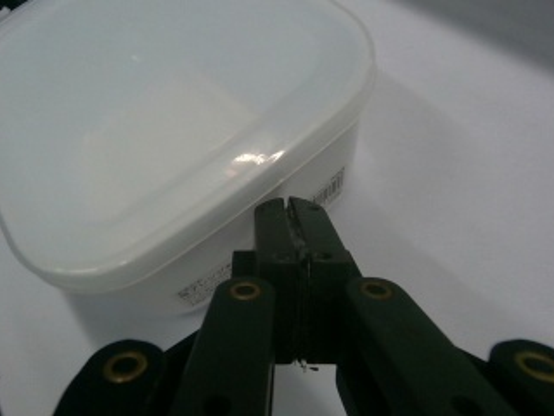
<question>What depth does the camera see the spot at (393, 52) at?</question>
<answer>18.8 centimeters.</answer>
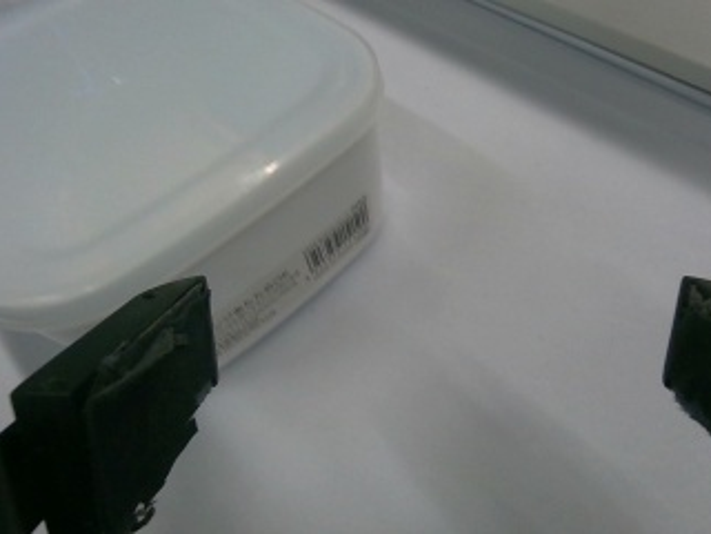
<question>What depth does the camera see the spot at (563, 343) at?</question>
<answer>14.4 centimeters.</answer>
